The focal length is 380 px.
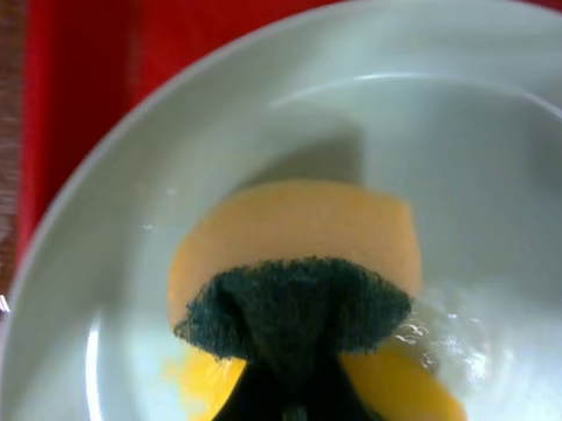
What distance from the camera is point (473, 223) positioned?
0.104m

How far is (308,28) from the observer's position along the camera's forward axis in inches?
3.59

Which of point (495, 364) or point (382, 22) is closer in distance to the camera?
point (382, 22)

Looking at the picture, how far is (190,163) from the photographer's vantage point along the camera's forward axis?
0.320 feet

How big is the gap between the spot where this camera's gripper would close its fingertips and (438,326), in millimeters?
45

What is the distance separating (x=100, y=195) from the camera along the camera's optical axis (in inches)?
3.83

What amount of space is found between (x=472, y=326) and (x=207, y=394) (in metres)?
0.080

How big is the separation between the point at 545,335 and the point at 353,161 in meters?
0.082

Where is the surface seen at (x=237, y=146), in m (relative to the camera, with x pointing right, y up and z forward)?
(-0.011, 0.016, 0.097)

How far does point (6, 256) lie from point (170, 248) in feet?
0.138

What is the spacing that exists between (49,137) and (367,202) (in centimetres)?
8.0

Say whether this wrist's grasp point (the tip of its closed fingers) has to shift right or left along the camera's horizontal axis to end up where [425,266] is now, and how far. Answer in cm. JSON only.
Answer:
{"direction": "right", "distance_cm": 3.7}

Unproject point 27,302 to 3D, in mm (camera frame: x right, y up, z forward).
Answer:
(-66, -24, 101)

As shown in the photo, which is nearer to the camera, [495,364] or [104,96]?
[104,96]

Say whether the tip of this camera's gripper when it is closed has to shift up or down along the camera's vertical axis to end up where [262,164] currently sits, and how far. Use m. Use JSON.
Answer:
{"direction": "up", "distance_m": 0.046}

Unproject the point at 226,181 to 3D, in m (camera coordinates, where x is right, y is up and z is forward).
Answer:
(-0.014, 0.007, 0.099)

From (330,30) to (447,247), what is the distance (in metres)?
0.066

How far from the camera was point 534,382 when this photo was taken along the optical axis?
116 mm

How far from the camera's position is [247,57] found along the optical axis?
92 mm

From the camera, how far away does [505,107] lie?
98 mm

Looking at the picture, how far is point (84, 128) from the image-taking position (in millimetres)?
94

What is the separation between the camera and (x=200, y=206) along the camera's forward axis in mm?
100

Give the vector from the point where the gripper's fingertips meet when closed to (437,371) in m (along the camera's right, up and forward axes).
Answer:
(0.044, -0.015, 0.017)
